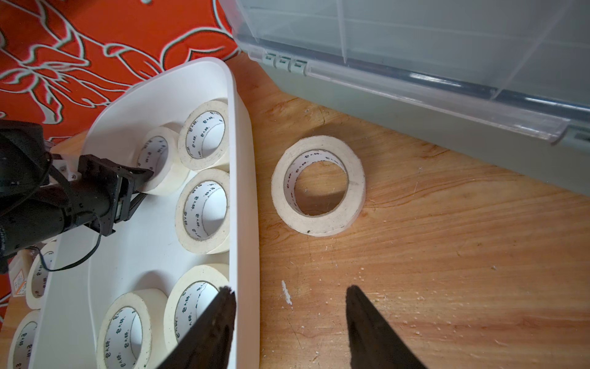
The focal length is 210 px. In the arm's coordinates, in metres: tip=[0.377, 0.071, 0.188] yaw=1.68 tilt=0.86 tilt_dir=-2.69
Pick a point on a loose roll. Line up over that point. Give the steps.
Loose roll: at (317, 185)
Spot straight below the gripper: (343, 273)
Offset right in the image ≈ -0.027 m
Offset up in the image ≈ 0.105 m
Image right, in the arm's axes = (cos(yaw), sin(yaw)) = (cos(1.68), sin(1.68)) = (-0.109, 0.994)
Image up, in the arm's axes = (-sin(yaw), cos(yaw)) = (-0.994, -0.109)
Move = offset right * image right + offset up * image up = -0.027 * (-0.109, 0.994) + 0.105 * (-0.994, -0.109) = (-0.101, -0.038) m
New position = tip + move = (0.377, 0.071) + (-0.101, -0.038) = (0.276, 0.033) m
Distance to move = sqrt((-0.101)^2 + (-0.038)^2) = 0.108 m
Already lined up (within 0.02 m)? 0.108 >= 0.02, so no
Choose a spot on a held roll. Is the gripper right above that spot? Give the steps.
Held roll: at (156, 160)
Spot straight below the gripper: (343, 273)
Offset right in the image ≈ -0.324 m
Offset up in the image ≈ 0.173 m
Image right, in the arm's axes = (cos(yaw), sin(yaw)) = (cos(1.68), sin(1.68)) = (-0.109, 0.994)
Image up, in the arm's axes = (-sin(yaw), cos(yaw)) = (-0.994, -0.109)
Move = offset right * image right + offset up * image up = -0.324 * (-0.109, 0.994) + 0.173 * (-0.994, -0.109) = (-0.137, -0.341) m
New position = tip + move = (0.377, 0.071) + (-0.137, -0.341) = (0.240, -0.270) m
Distance to move = sqrt((-0.137)^2 + (-0.341)^2) = 0.367 m
Lined up (within 0.02 m)? 0.367 >= 0.02, so no
